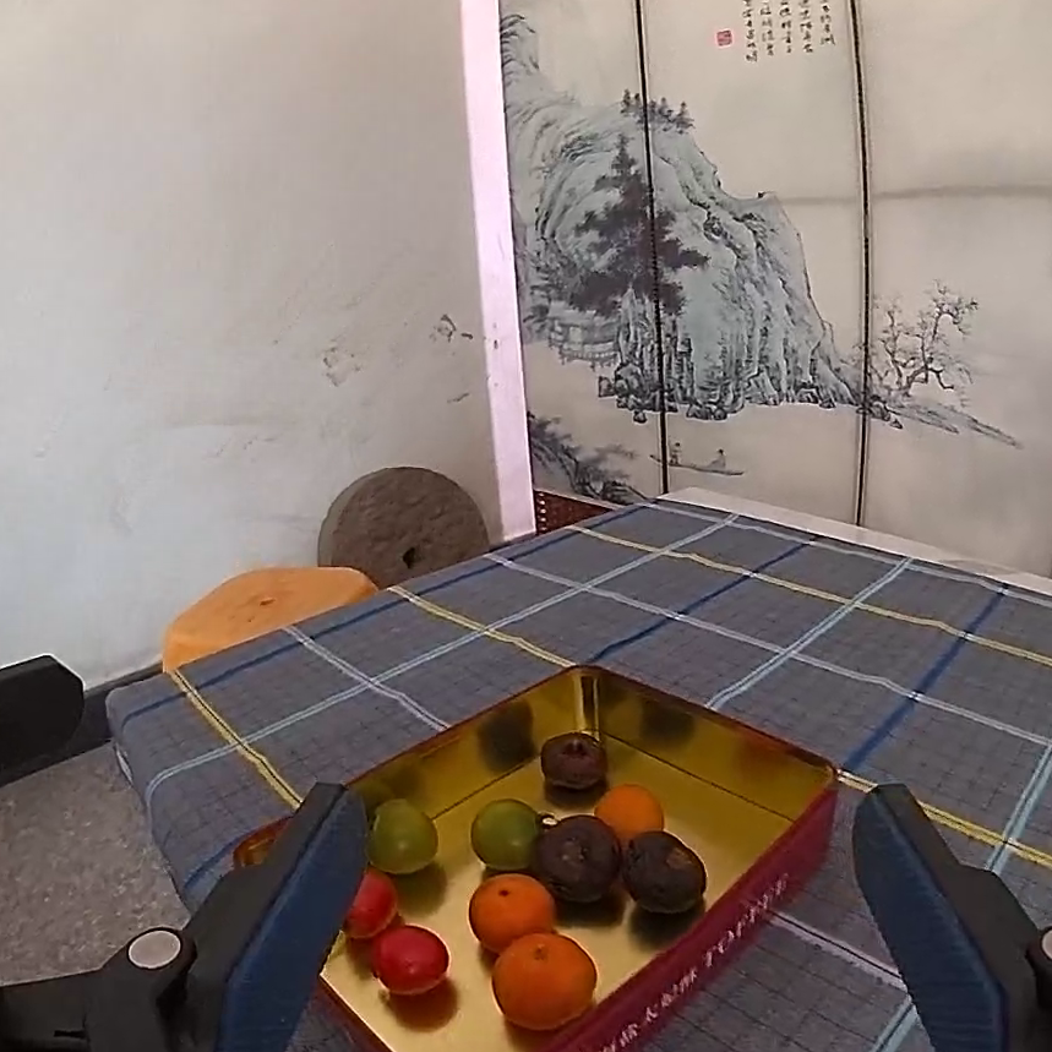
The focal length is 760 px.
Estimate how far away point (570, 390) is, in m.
1.816
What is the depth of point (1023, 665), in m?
0.494
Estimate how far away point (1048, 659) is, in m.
0.499
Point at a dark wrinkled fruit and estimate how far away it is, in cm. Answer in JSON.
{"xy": [664, 873], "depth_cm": 30.9}
